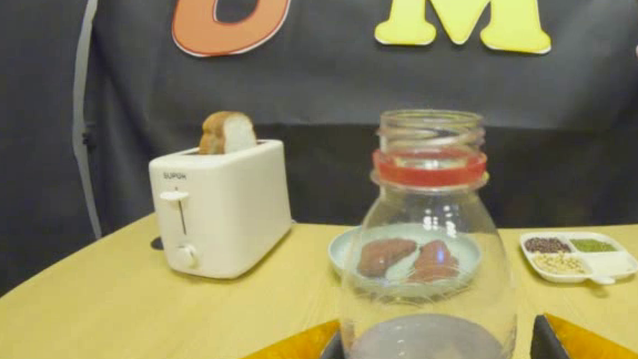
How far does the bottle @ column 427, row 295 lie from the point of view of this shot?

approximately 3.7 in

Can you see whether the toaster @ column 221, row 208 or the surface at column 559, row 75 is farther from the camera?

the surface at column 559, row 75

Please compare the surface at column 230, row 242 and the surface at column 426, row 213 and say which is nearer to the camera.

the surface at column 426, row 213

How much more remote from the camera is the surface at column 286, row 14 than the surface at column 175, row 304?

approximately 10.1 in

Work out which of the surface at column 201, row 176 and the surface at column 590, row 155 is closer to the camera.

the surface at column 201, row 176

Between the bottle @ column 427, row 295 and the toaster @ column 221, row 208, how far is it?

approximately 13.4 in

